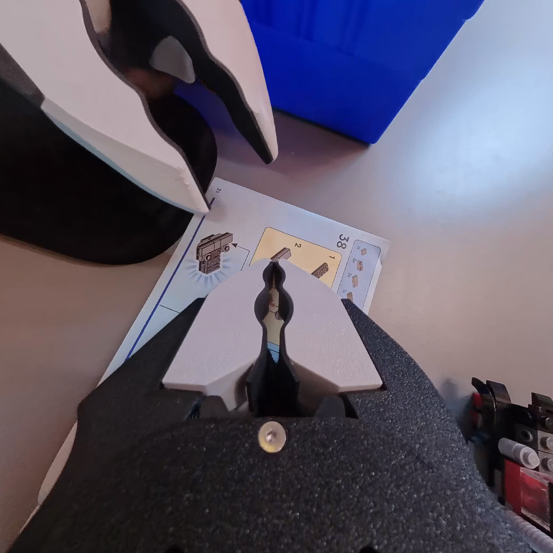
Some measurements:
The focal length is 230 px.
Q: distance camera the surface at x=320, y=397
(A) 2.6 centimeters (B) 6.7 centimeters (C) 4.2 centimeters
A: B
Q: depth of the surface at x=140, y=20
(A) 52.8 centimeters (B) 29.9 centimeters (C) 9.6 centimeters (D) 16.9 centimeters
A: C
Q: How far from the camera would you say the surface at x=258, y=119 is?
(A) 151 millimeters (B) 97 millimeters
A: B
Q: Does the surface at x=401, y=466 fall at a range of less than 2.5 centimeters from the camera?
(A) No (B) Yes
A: A
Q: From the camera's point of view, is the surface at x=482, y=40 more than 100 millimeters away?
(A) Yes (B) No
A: A
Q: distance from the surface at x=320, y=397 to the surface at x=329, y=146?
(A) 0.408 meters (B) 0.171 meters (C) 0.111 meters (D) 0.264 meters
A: B
